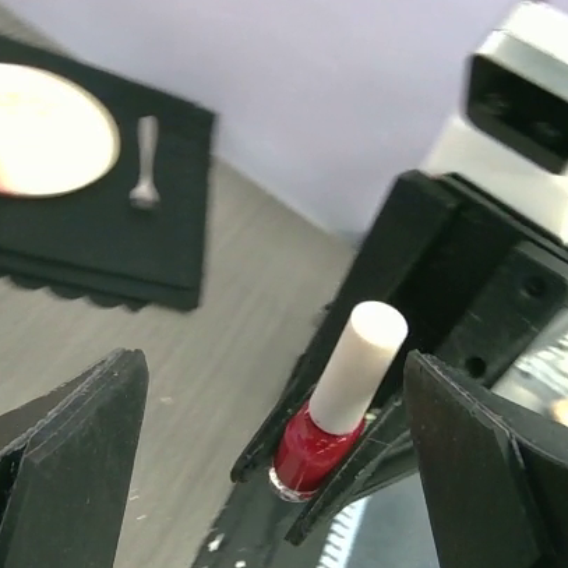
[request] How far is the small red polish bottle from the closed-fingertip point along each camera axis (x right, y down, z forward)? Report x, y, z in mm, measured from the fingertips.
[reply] 13, 22, 12
